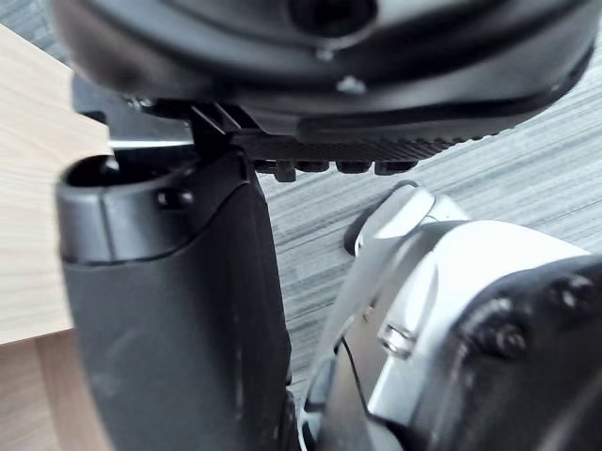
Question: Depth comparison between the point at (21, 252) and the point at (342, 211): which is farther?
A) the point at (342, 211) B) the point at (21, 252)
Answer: A

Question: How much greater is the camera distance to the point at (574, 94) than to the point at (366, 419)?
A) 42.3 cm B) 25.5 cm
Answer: A

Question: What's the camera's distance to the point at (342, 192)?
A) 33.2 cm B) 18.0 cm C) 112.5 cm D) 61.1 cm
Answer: D

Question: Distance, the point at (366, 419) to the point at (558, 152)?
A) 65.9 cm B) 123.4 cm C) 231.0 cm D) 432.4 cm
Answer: A

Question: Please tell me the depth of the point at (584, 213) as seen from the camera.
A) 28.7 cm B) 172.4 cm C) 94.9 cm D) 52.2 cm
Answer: D

